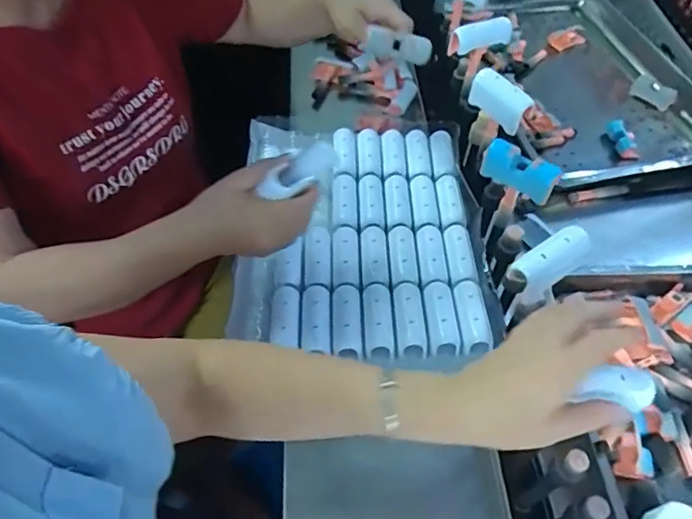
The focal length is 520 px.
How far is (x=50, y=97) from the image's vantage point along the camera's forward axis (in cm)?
53.6

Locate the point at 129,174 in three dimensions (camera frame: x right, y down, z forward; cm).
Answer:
(-25.8, -10.2, 62.5)

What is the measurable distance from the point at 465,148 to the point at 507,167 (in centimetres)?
20.8

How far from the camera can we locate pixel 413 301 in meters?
0.537

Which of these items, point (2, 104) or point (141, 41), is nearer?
point (2, 104)

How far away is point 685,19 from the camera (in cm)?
112.1

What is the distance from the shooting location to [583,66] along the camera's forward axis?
5.070 feet

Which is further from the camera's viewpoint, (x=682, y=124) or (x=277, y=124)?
(x=682, y=124)

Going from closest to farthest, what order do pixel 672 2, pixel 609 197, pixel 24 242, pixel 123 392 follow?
pixel 123 392
pixel 24 242
pixel 609 197
pixel 672 2

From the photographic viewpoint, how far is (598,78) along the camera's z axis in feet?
5.186

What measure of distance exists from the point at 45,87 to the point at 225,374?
1.214 feet

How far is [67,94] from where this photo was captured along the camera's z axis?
0.545m

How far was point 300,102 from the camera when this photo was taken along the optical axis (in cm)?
94.8

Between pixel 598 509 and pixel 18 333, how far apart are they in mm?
407

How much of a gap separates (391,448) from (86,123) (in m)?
0.504

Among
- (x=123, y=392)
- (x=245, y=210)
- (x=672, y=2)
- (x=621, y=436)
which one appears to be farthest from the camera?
(x=672, y=2)

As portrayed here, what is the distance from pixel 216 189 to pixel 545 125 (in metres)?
0.672

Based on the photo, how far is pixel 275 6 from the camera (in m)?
0.710

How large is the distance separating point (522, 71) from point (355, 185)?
581 mm

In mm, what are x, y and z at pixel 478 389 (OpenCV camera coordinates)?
(92, 90, 364)

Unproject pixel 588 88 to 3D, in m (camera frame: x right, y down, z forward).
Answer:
(0.747, -0.527, 1.617)

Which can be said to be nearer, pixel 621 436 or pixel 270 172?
pixel 270 172

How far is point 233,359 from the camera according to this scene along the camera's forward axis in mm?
381
